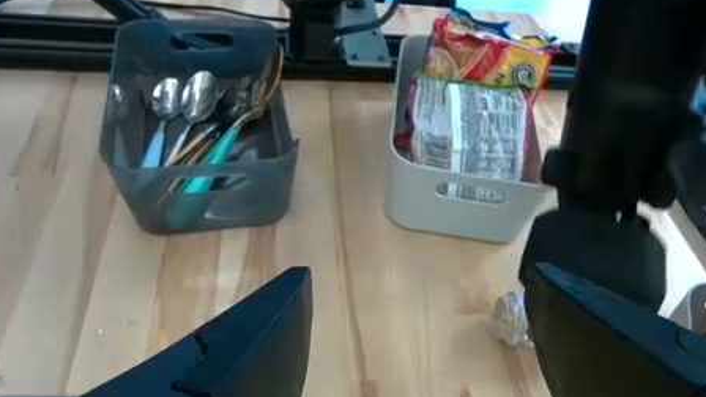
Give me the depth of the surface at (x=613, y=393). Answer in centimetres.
I'd estimate 7.8 centimetres.
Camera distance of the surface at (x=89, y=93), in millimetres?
Close to 521 millimetres.
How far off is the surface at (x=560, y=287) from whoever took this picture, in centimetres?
It's about 9.8 centimetres away.
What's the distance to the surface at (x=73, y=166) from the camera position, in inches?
Its depth is about 17.9 inches.
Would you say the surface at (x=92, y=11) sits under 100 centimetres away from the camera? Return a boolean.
true
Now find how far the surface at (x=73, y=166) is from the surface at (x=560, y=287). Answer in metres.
Close to 0.456 metres.
